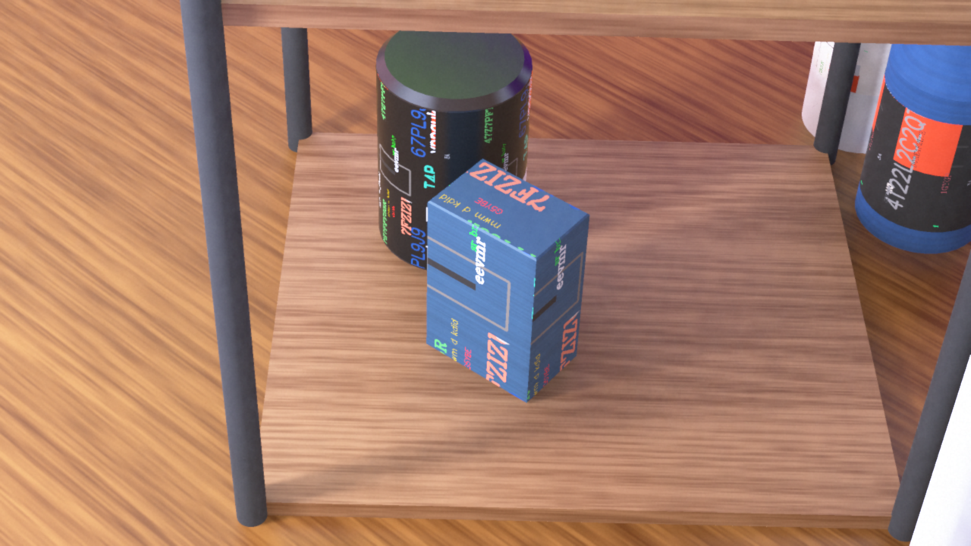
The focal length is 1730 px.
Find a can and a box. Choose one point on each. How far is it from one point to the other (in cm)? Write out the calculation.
Can: at (444, 122), depth ≈ 79.5 cm
Box: at (504, 278), depth ≈ 76.2 cm
Difference in the image plane ≈ 7.7 cm
Depth difference = 79.5 - 76.2 = 3.3 cm
Distance = √(difference in the image plane² + depth difference²) = √(7.7² + 3.3²) = 8.4 cm
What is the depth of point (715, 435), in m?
0.793
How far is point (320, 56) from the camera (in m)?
1.011
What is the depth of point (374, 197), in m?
0.907
